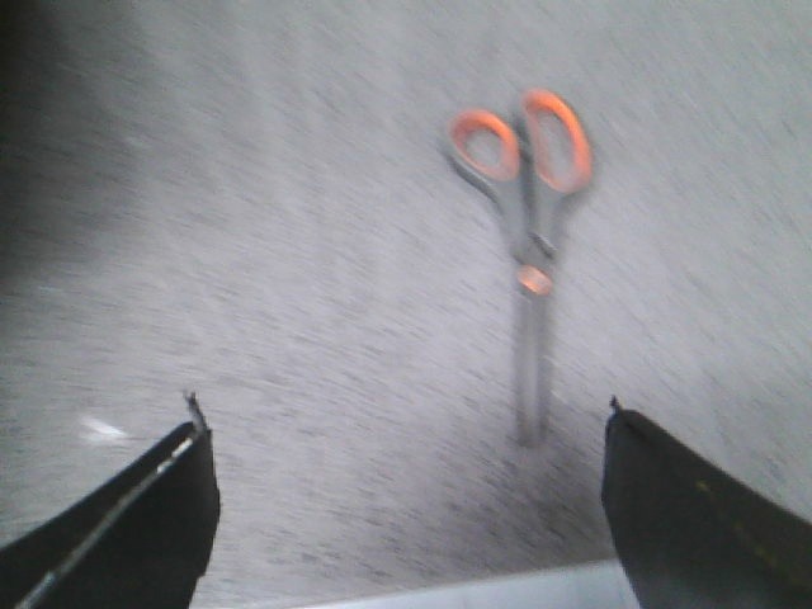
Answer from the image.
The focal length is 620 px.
Q: Distance from the end of the fingers to the orange-handled scissors at pixel (530, 241), please. A rough figure will do.
A: 8 inches
